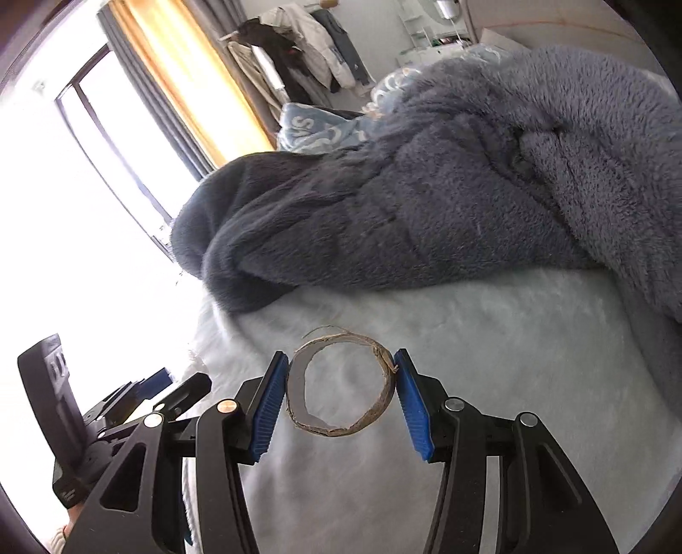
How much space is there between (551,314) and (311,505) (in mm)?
244

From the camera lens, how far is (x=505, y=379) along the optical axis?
0.156 meters

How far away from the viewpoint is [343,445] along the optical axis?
173 mm

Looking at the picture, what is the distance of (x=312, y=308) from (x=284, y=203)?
127 mm

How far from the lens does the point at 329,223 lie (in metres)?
0.264

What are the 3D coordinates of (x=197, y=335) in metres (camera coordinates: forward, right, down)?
(0.380, -0.236, 0.079)

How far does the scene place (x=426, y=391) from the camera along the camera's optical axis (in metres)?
0.084

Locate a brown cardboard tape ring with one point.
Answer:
(341, 385)

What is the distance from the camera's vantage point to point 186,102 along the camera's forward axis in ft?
3.937

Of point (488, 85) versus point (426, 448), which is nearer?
point (426, 448)

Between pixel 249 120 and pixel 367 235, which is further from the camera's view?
pixel 249 120

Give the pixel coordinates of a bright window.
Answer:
(117, 117)

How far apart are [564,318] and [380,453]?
0.184 metres

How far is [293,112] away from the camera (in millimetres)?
542

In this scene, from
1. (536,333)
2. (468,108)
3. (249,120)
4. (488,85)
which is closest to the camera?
(536,333)

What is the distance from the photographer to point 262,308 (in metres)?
0.350

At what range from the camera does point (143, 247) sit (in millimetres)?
1756

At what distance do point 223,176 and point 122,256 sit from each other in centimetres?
194.2

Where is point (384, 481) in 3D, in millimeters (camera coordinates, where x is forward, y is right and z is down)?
(141, 29, 133)
